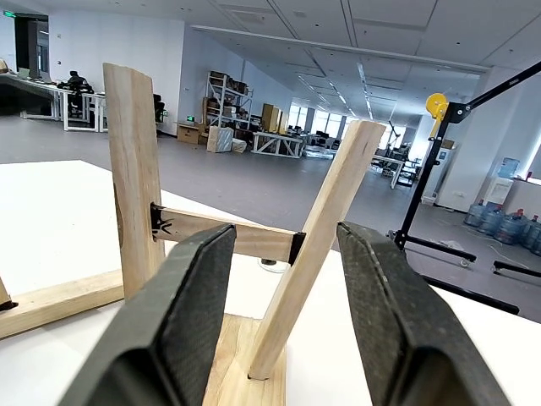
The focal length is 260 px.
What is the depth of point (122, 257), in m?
0.181
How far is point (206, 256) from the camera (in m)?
0.075
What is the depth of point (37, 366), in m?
0.205
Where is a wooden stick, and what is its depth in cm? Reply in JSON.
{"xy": [359, 144], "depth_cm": 17.3}
